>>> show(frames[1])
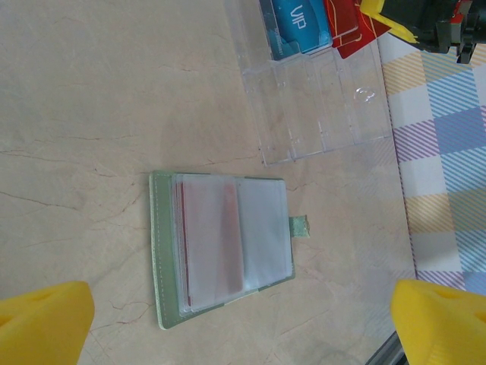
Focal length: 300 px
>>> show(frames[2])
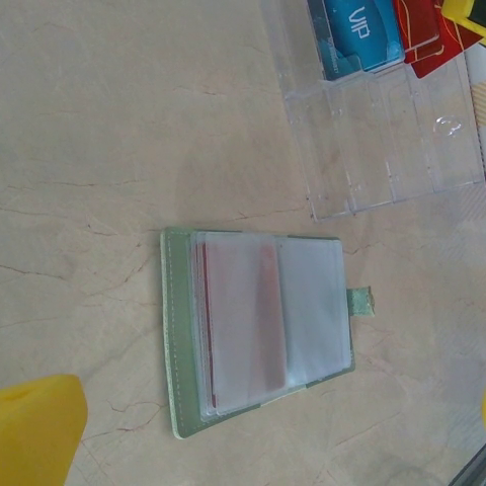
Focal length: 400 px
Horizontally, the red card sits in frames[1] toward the right.
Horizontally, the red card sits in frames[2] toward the right.
